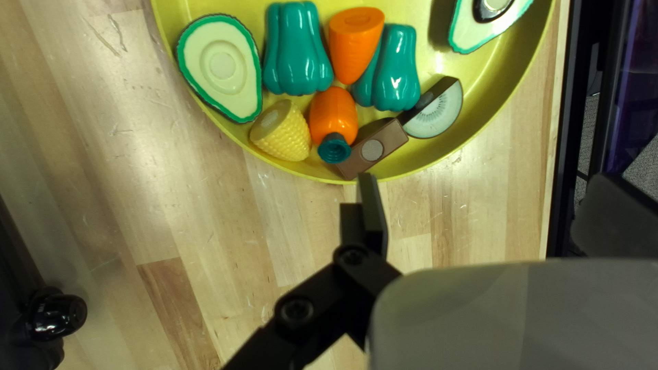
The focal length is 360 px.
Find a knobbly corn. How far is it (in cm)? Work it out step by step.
Position in the image: (281, 130)
Edge pixels: (263, 112), (306, 157)
Apparent span = √((306 − 263)² + (157 − 112)²) = 62 px
Physical span ≈ 4.2 cm
Distance from the camera = focal length × physical span ÷ apparent span = 360 × 4.2 ÷ 62 = 24.4 cm
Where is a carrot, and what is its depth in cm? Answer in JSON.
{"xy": [353, 41], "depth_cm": 22.0}
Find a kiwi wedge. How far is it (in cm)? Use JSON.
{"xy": [435, 113], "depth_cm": 25.6}
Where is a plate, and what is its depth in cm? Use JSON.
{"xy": [479, 89], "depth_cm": 27.2}
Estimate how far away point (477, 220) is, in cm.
32.4
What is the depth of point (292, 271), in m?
0.32
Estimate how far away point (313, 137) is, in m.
0.24
